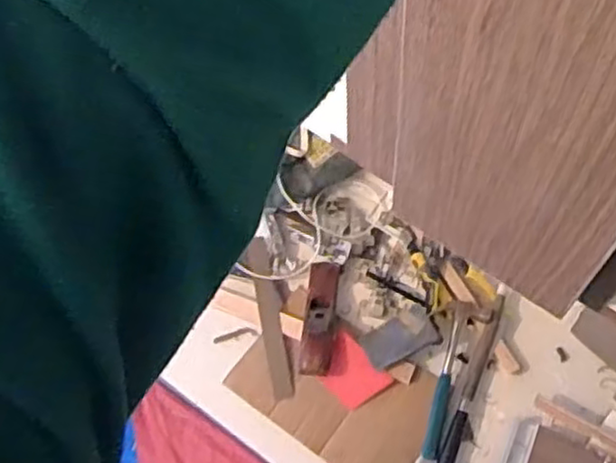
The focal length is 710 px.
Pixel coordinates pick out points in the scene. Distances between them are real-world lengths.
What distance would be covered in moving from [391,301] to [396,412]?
0.180 metres

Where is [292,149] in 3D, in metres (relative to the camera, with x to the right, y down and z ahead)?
(-0.024, -0.140, 1.219)

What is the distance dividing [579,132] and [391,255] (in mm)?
856

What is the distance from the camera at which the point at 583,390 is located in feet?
3.568

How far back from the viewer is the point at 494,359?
1.112 metres

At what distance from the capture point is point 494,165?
43.7 centimetres

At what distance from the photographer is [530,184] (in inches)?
16.81

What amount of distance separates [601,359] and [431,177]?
76.0 centimetres

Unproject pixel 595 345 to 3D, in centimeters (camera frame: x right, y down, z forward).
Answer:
(46.6, 18.5, 110.9)

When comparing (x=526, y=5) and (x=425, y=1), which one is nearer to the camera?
(x=526, y=5)

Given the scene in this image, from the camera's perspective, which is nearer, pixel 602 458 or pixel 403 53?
pixel 403 53

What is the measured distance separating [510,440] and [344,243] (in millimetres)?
417

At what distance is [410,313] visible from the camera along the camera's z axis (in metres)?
1.136

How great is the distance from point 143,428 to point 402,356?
111.6cm

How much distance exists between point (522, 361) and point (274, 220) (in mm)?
481

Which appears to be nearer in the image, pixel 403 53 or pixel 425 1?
pixel 425 1

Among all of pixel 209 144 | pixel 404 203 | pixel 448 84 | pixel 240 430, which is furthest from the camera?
pixel 240 430

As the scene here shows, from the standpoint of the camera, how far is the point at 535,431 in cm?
103.7

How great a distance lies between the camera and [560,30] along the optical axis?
1.029 ft

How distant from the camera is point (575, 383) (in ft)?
3.586

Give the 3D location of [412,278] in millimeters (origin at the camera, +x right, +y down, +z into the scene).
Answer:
(177, 79, 1176)

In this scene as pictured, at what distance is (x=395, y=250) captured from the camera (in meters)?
1.214

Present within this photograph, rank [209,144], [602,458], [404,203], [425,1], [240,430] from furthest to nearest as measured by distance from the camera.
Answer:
[240,430]
[602,458]
[404,203]
[425,1]
[209,144]
